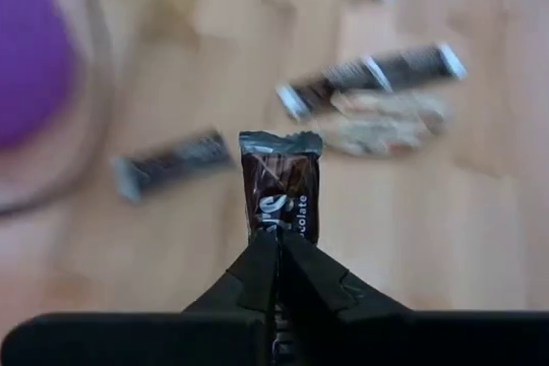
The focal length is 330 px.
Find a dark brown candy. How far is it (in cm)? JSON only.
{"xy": [278, 158], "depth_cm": 11.5}
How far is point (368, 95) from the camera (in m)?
0.245
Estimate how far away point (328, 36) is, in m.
0.285
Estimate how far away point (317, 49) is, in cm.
28.0
